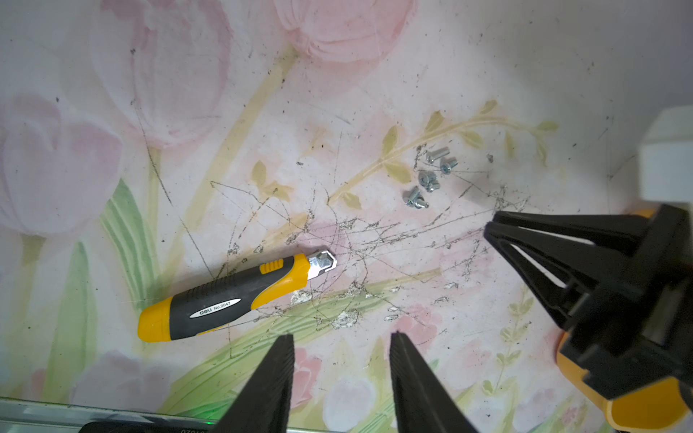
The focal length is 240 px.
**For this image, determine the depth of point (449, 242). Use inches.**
9.9

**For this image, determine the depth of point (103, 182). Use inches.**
6.9

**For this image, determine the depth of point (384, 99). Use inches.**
8.2

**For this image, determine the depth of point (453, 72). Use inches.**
8.5

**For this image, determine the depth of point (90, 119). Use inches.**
6.6

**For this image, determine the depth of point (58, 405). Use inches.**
7.9

